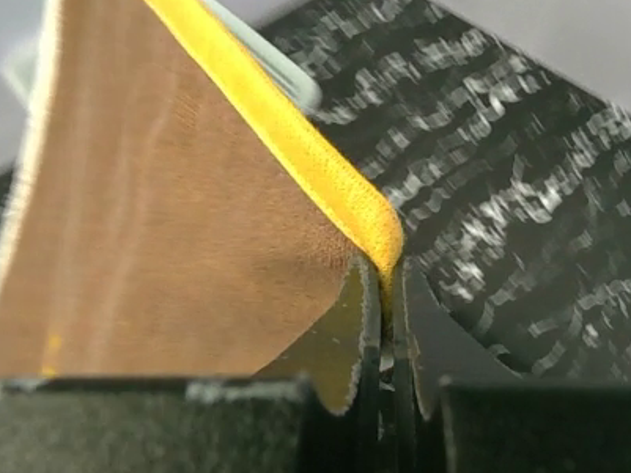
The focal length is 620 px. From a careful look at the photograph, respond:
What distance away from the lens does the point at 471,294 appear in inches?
25.10

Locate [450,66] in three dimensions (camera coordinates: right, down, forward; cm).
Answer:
(18.8, -23.7, 83.1)

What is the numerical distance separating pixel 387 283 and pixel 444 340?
3.4 centimetres

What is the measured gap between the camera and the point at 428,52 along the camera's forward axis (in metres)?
0.85

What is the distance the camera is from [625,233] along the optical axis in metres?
0.65

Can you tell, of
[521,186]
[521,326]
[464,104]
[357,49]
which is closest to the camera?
[521,326]

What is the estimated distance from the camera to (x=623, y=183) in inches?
26.84

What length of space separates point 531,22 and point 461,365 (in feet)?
2.66

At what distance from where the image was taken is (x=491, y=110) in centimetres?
77.4

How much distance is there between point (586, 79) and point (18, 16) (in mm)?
726

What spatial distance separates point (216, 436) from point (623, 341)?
25.02 inches

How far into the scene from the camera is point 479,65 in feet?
2.71

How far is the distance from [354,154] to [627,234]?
33.4 centimetres

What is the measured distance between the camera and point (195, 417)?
0.115ft

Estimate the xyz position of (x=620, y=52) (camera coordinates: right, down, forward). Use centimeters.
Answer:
(36.8, -22.2, 69.1)

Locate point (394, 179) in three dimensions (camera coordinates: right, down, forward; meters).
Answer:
(0.095, -0.068, 0.736)

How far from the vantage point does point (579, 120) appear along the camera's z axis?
29.26 inches

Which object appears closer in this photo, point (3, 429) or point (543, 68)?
point (3, 429)

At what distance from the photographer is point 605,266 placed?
0.63 meters

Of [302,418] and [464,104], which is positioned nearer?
[302,418]

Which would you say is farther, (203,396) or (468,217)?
(468,217)

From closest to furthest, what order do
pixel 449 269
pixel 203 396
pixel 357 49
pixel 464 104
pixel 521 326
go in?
1. pixel 203 396
2. pixel 521 326
3. pixel 449 269
4. pixel 464 104
5. pixel 357 49

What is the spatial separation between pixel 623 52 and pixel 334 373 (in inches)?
29.49
